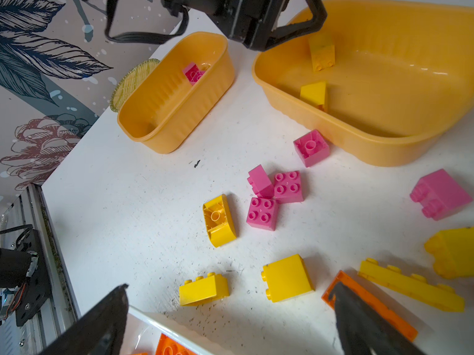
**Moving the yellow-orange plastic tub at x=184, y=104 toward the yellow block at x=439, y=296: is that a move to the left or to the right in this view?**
right

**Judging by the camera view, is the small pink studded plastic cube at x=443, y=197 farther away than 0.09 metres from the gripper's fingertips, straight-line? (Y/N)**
Y

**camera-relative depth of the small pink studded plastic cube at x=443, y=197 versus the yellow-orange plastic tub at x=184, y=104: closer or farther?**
closer

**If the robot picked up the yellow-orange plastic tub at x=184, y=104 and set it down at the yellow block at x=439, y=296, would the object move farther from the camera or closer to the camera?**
closer

